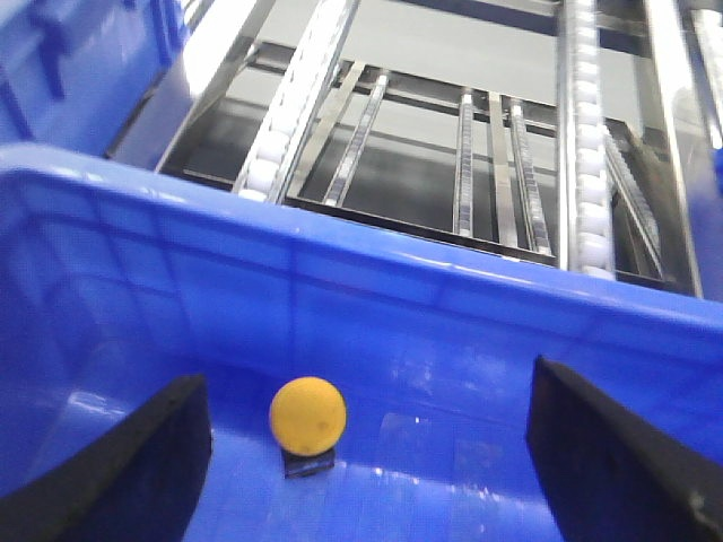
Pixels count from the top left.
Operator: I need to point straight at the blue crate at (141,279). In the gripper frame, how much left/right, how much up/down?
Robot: Left: 12.0 cm, down: 4.5 cm.
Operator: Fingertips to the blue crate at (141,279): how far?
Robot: About 21.8 cm.
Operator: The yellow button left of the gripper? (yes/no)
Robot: Yes.
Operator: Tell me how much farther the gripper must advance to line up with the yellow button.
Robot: About 13.8 cm.
